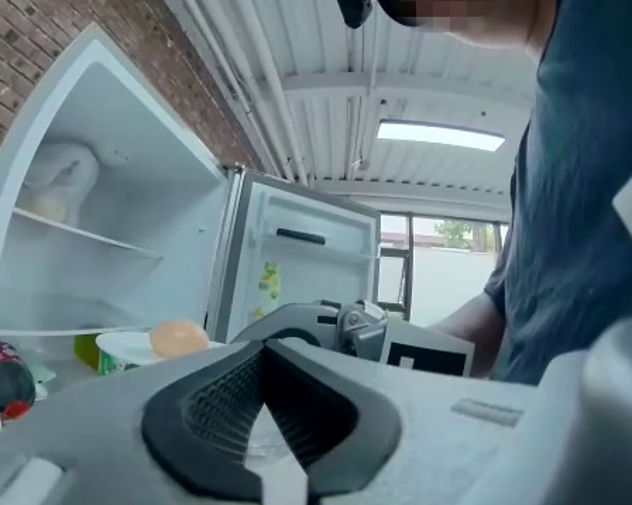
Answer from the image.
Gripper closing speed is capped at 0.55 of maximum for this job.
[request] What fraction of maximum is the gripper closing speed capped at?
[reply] It is capped at 0.55 of maximum.
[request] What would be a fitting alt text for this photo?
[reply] A gripper with black jaws in front of an open refrigerator, with a person in a dark blue shirt standing at the right.
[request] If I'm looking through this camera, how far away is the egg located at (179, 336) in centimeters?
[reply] 16.4 cm
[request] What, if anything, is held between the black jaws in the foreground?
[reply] Nothing appears to be held between the black jaws.
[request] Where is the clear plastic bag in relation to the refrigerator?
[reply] Inside it, on a shelf
